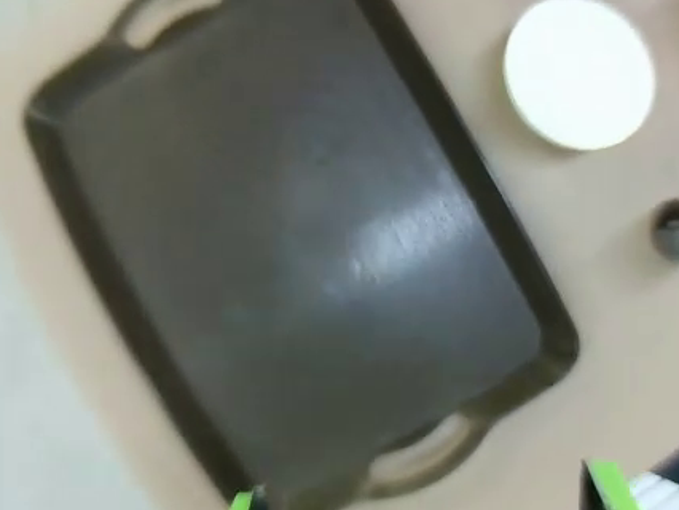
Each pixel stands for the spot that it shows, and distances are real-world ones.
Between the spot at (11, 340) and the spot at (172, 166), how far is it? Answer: 18.9 centimetres
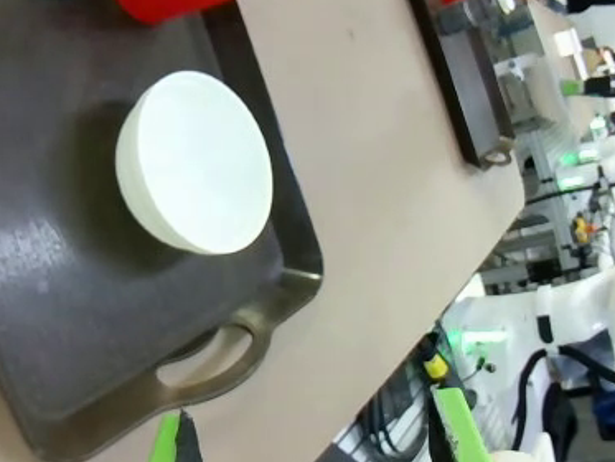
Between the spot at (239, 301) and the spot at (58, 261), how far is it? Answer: 16.1 centimetres
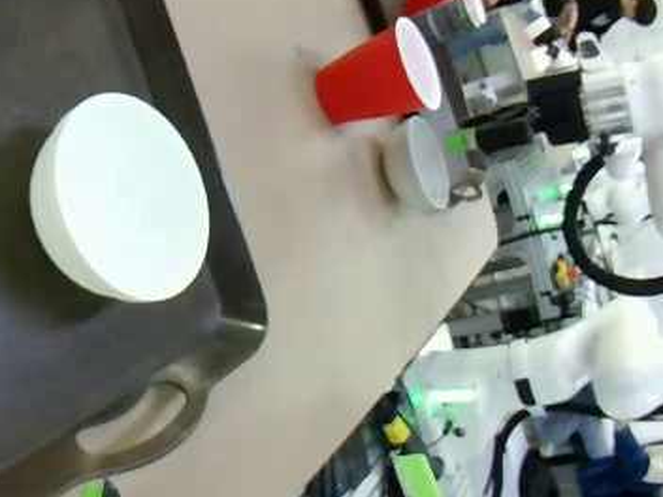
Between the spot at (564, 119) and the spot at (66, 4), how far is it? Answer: 51.7 centimetres
